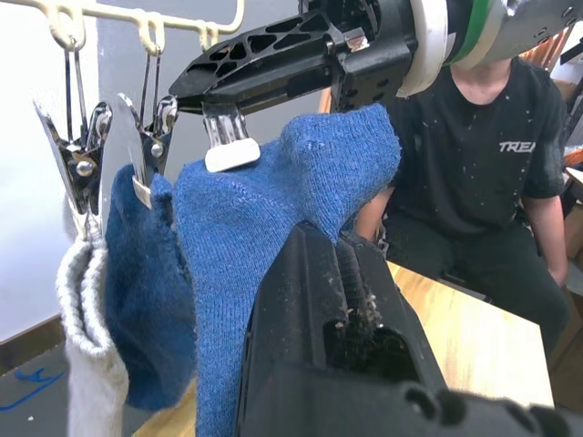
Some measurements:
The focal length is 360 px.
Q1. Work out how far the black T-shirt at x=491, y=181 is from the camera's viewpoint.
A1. 89.4 cm, roughly.

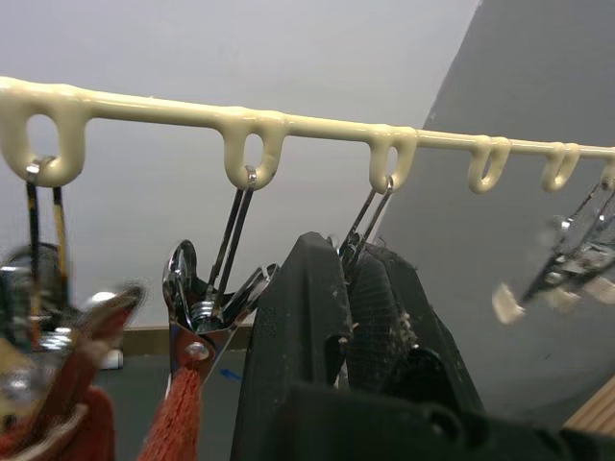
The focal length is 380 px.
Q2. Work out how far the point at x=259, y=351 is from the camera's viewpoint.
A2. 6.7 cm, roughly.

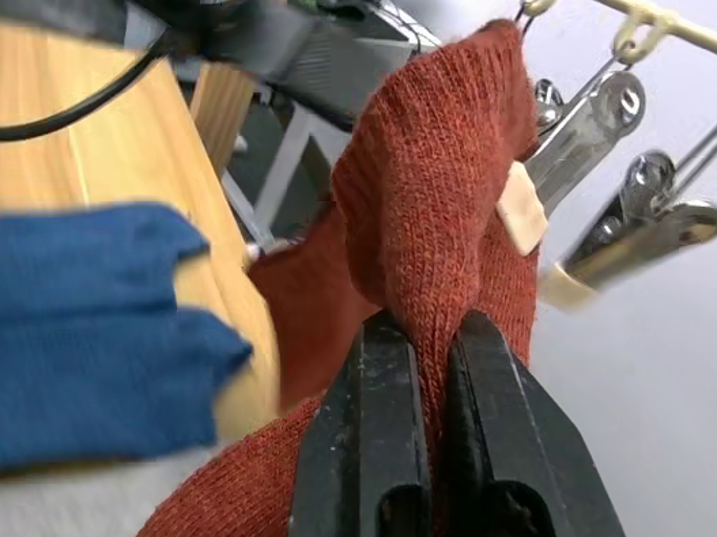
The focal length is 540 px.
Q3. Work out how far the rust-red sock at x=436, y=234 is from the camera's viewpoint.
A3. 8.3 cm, roughly.

